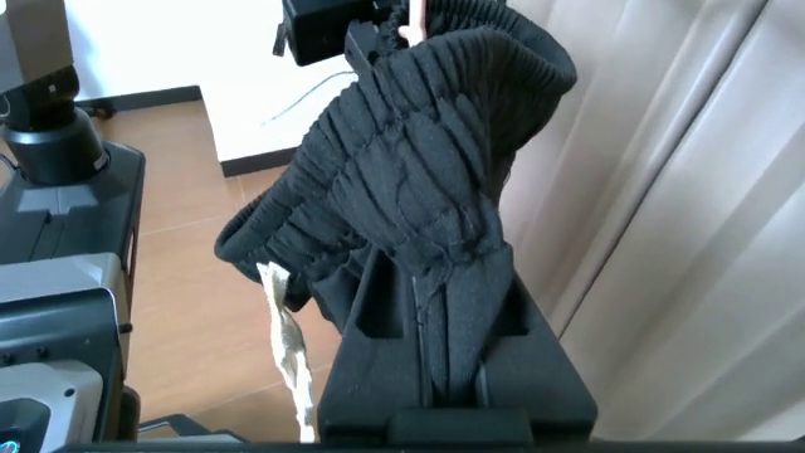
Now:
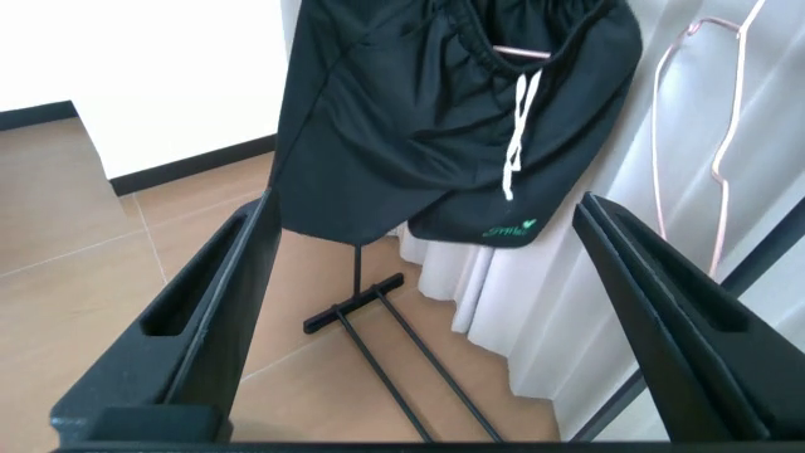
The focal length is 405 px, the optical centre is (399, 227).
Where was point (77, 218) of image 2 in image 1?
[191, 194]
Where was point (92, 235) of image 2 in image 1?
[202, 211]
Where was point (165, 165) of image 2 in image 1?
[270, 154]
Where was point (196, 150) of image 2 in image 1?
[299, 143]
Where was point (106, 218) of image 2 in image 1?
[215, 197]
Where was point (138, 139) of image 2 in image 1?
[251, 128]
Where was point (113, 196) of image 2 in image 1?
[222, 177]
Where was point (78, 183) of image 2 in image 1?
[195, 161]
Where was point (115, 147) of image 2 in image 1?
[230, 134]
